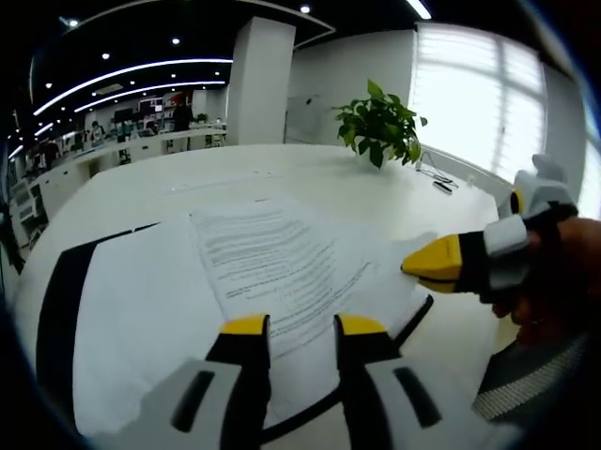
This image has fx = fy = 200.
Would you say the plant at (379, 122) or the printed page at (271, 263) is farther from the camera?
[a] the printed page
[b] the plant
b
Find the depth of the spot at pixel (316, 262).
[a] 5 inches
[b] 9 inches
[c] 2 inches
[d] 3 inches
b
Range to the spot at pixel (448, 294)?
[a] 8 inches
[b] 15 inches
a
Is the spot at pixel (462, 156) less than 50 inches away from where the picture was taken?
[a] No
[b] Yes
a
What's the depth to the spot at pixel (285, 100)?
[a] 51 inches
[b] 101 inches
b
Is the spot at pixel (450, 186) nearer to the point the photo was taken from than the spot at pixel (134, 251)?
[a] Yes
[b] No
b
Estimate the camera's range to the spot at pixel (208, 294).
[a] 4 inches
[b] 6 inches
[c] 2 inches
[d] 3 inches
b
